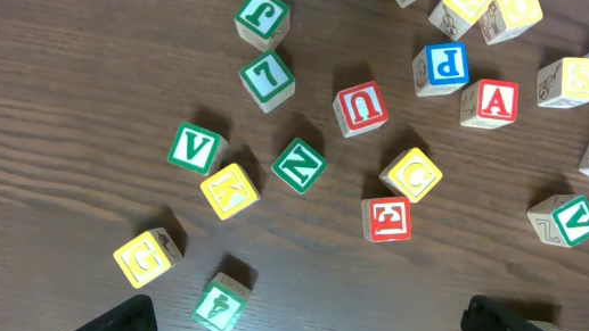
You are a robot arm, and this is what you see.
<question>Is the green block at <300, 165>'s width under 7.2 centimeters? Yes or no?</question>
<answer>Yes</answer>
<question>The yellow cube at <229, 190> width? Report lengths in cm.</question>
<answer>3.1 centimeters</answer>
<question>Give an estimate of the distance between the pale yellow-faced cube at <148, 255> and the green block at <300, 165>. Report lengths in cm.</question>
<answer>12.2 centimeters</answer>
